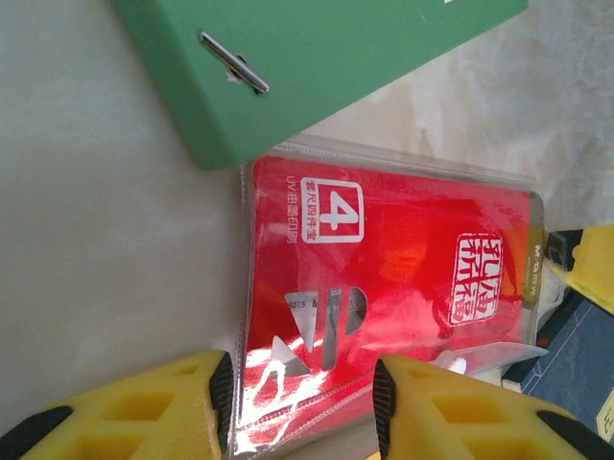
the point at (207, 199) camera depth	3.6 in
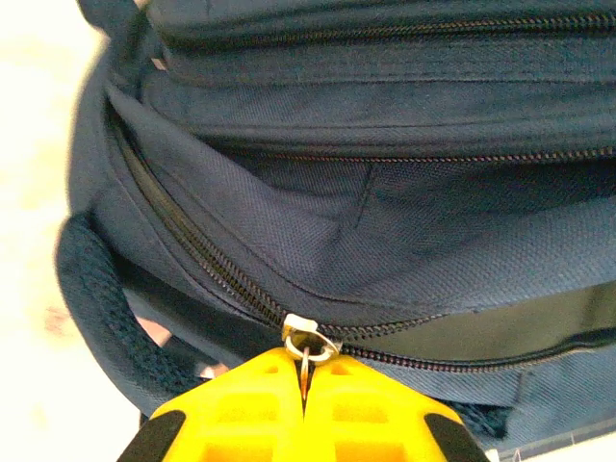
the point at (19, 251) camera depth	9.6 in
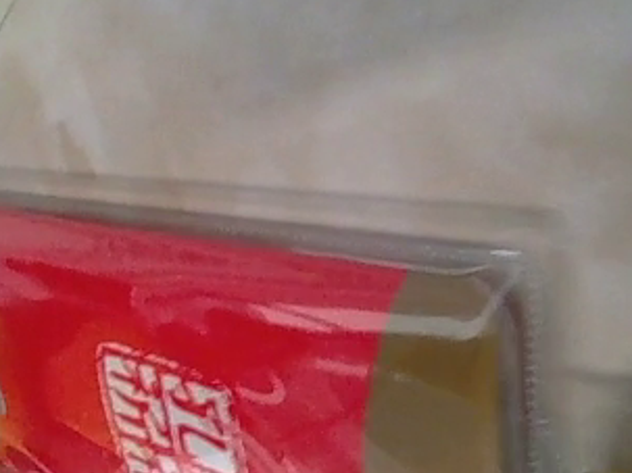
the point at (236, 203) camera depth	4.9 in
